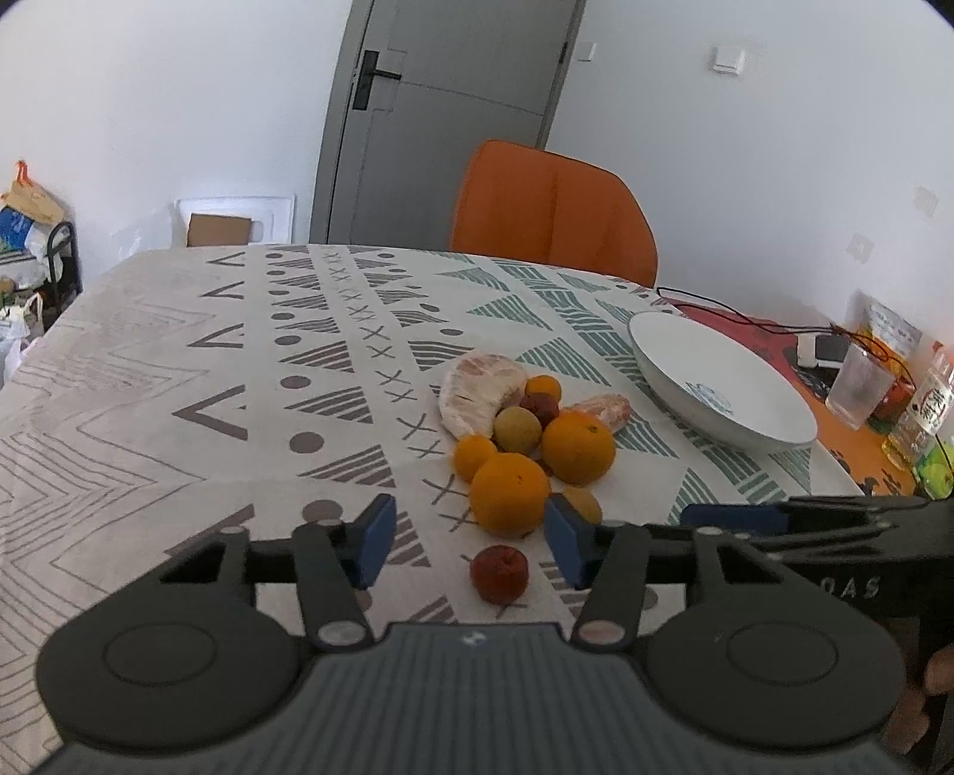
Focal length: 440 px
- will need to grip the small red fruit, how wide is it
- About 24 millimetres.
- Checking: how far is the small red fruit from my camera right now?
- About 167 millimetres.
